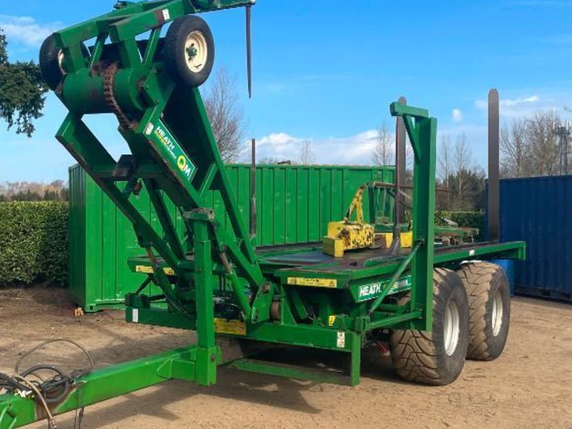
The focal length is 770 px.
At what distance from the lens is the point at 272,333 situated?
637 cm

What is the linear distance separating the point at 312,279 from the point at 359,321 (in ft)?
1.63

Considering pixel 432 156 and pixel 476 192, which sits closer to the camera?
pixel 432 156

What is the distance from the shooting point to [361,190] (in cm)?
947

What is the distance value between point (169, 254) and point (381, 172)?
9.38 metres

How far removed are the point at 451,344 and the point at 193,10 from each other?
4.39 metres

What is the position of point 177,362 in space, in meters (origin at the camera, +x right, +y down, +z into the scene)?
(-0.83, 1.13, 5.81)

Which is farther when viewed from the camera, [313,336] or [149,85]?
[313,336]

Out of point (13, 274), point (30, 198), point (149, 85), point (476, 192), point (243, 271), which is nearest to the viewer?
point (149, 85)

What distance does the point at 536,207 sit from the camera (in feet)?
52.0

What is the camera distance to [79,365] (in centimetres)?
858

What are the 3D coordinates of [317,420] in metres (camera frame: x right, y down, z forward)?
(0.27, 1.79, 6.69)

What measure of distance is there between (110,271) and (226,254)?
673cm

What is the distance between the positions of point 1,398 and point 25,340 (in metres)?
5.93

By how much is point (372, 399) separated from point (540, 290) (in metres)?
9.31

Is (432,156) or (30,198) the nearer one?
(432,156)

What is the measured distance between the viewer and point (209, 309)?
576 centimetres

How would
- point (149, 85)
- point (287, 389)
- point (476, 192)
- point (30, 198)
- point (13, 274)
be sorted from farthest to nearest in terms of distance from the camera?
point (476, 192), point (30, 198), point (13, 274), point (287, 389), point (149, 85)

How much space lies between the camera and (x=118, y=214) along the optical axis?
12.4 m

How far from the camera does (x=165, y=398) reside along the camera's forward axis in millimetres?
7253

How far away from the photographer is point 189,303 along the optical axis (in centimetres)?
675

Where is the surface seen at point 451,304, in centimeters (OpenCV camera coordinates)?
(166, 91, 794)

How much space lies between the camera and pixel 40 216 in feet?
50.0
